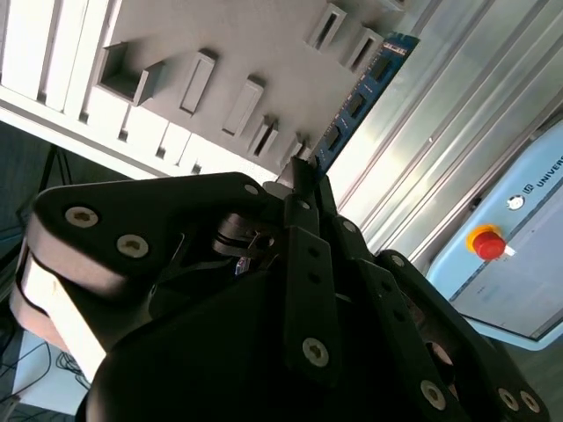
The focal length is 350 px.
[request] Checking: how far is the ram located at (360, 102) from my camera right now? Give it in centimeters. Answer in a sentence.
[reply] The distance from the camera to the ram located at (360, 102) is 14 centimeters.
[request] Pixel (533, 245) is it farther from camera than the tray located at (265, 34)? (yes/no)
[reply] Yes
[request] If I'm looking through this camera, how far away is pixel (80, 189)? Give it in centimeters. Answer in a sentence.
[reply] Seen from the camera, pixel (80, 189) lies at a depth of 8 centimeters.
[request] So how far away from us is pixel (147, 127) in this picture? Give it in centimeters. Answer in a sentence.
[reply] Measured from the camera, pixel (147, 127) is 35 centimeters away.
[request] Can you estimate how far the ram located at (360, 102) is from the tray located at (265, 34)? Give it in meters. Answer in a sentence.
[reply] Measured in 3D, the distance from the tray located at (265, 34) to the ram located at (360, 102) is 0.19 meters.
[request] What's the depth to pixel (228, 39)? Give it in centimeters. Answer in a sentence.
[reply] The distance between the lens and pixel (228, 39) is 30 centimeters.
